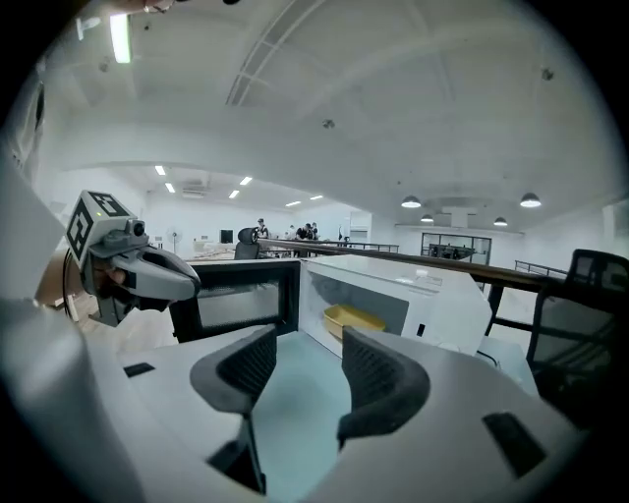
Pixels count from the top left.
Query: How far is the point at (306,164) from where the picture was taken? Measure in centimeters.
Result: approximately 282.0 centimeters
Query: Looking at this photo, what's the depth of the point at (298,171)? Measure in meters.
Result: approximately 2.833 meters
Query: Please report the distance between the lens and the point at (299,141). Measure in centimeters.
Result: approximately 247.9 centimeters
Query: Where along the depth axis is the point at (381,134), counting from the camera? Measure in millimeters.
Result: approximately 2405 millimeters
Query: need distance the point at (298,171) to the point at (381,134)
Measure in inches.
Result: approximately 75.5 inches
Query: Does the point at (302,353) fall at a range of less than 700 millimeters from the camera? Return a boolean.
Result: true
